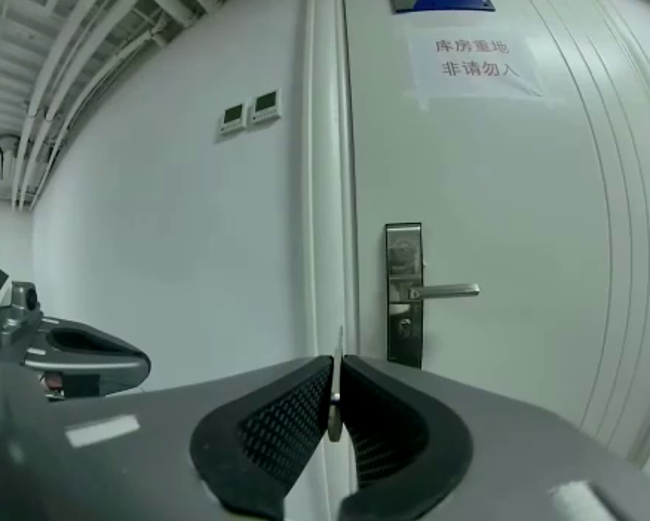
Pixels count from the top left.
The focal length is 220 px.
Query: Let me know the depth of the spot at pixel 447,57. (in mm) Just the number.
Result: 351
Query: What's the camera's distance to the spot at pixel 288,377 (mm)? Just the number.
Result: 81
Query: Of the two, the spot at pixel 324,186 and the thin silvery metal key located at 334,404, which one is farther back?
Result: spot at pixel 324,186
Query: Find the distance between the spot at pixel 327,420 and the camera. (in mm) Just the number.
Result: 95
